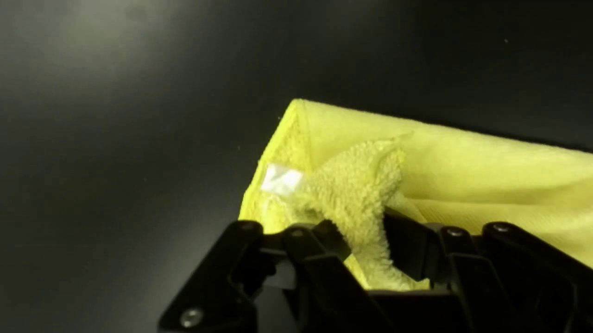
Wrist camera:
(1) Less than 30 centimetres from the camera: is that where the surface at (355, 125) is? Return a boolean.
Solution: true
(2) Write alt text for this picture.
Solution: A black gripper grasping a fold of yellow cloth on a dark surface.
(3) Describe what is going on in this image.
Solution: A black robotic gripper is pinching a bunched-up part of a yellow cloth. The cloth lies on a plain dark surface and runs off the right side of the picture. A small white patch, perhaps a tag or label, shows near its left end.
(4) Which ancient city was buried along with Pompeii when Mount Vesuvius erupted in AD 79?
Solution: Herculaneum was also buried in the eruption of Mount Vesuvius in AD 79.
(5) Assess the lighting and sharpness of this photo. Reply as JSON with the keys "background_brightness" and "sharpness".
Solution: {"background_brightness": "dark", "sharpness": "slightly soft"}
